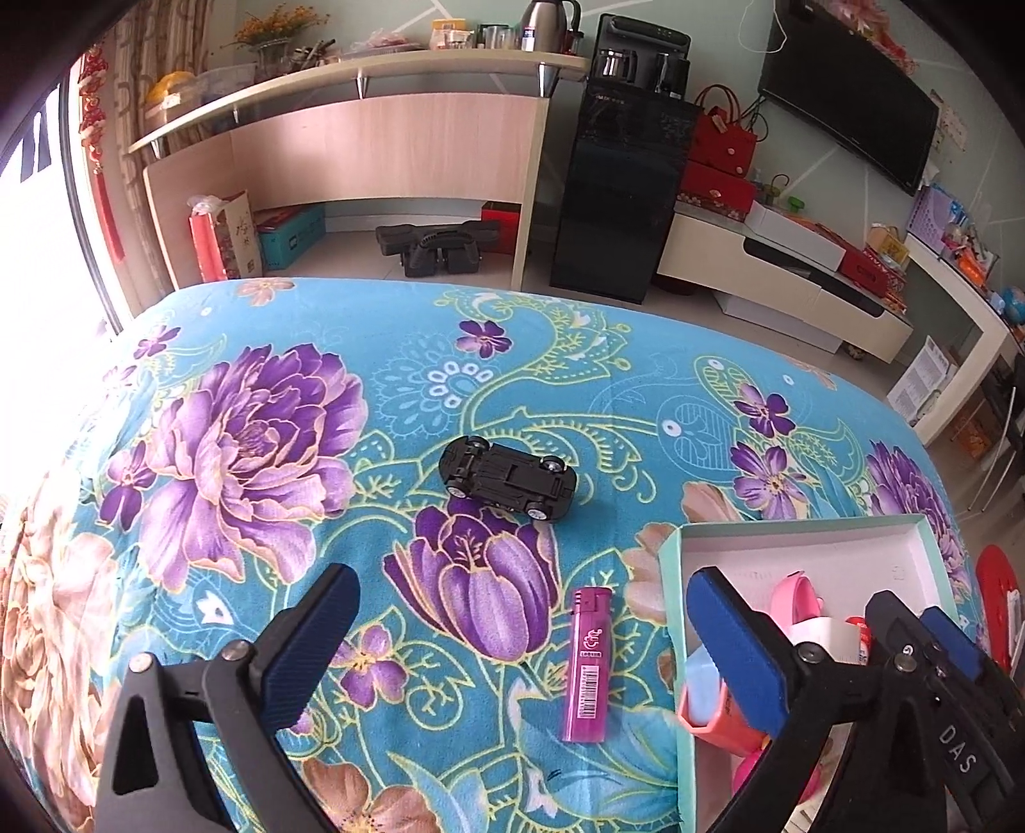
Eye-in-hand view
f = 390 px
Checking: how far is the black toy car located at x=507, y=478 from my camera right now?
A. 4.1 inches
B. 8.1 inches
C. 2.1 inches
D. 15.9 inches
B. 8.1 inches
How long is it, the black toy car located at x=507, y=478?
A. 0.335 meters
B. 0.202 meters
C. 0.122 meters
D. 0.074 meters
D. 0.074 meters
